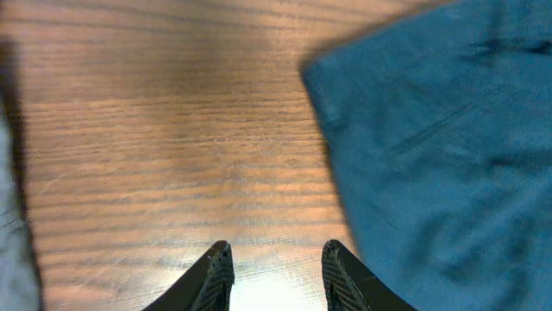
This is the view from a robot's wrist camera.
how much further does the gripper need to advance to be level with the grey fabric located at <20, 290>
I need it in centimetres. 4.9 cm
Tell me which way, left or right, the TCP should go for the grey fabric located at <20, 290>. left
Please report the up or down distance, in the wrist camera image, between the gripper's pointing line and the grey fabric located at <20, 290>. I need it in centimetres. down 8.1 cm
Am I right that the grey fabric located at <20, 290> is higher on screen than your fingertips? no
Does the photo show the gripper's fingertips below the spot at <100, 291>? no
